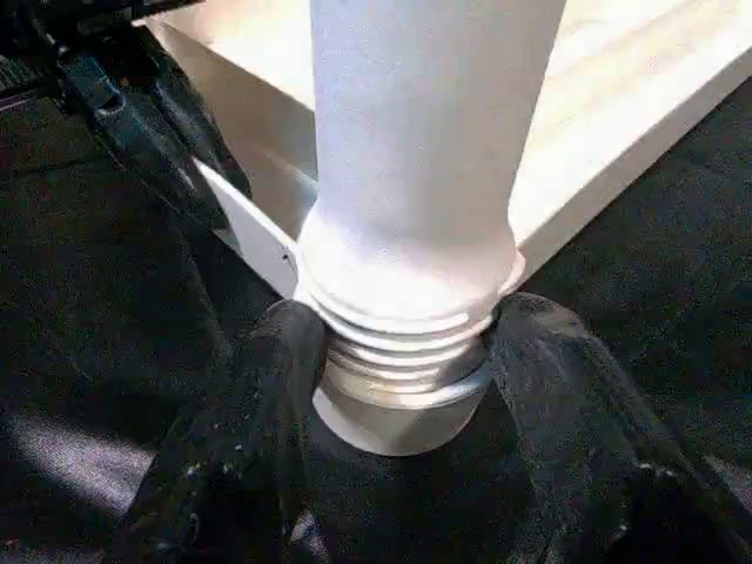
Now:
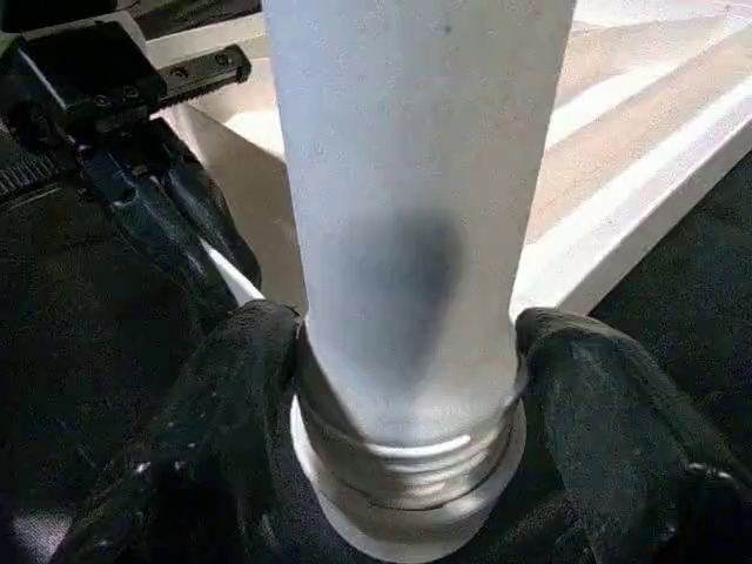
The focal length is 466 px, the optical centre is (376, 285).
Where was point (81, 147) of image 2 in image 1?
[61, 49]
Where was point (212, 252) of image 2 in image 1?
[202, 166]
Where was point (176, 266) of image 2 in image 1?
[169, 177]
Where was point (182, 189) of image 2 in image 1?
[171, 101]
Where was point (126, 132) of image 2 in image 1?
[109, 36]
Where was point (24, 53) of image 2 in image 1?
out of view
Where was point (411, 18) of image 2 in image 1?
out of view
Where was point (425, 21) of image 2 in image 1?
out of view
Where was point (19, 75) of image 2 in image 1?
out of view
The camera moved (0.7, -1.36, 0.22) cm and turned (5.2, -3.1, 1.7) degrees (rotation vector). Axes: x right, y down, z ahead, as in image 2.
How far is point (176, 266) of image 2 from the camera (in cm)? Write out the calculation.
In image 1: (169, 177)
Lens distortion: small
Corrected for the turn = (169, 177) rotated by (-5.2, 3.1, -1.7) degrees = (199, 228)
Disparity in y = 228 - 266 = -38 px
Pixels from centre = 228 - 285 = -57 px
Depth = (focal length × move down - pixels from centre × move ahead) / disparity = (466 × (-1.36) - (-57) × 0.22) / (-38) = (-633.76 - (-12.54)) / (-38) = -621.22 / (-38) = 16.3 cm
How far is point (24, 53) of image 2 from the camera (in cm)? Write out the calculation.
In image 1: out of view, so can't triangulate
Depth ≈ 14.8 cm
